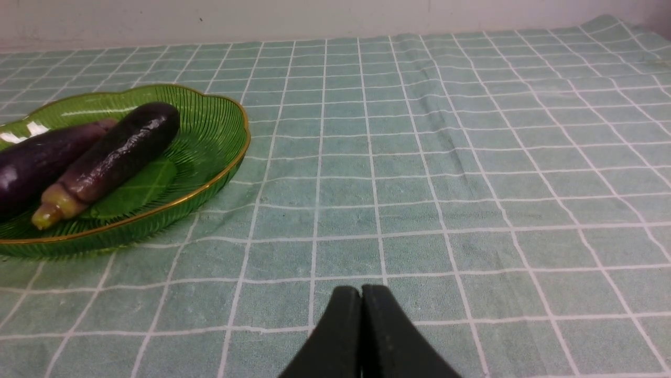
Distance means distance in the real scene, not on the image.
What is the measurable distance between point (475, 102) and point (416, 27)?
0.26m

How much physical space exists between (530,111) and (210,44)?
19.04 inches

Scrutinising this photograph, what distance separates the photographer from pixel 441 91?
55.7 centimetres

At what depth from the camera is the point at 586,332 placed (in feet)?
0.91

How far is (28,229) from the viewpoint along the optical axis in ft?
1.20

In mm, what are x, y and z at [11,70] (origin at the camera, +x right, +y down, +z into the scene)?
(-477, -181, 678)

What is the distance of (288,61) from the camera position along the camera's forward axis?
663 millimetres

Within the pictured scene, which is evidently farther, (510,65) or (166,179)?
(510,65)

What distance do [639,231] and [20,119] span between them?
1.747 feet

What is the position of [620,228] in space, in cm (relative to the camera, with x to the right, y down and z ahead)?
(20.0, 2.2, 34.7)

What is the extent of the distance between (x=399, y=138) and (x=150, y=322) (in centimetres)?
28.3

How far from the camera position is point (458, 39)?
702 mm

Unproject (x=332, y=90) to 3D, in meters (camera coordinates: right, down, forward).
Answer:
(-0.016, -0.130, 0.576)

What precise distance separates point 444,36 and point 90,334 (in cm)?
61.8

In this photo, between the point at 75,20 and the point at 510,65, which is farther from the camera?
the point at 75,20

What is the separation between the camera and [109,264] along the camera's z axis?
1.108 ft

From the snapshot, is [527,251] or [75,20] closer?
[527,251]

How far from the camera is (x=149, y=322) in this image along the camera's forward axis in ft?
0.96

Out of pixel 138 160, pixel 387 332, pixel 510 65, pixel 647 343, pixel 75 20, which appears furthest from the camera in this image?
pixel 75 20

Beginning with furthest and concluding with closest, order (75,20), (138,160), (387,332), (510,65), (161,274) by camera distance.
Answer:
(75,20), (510,65), (138,160), (161,274), (387,332)

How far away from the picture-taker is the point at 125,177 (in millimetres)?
413

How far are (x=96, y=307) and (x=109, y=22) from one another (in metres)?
0.58

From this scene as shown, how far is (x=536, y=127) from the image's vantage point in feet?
1.56
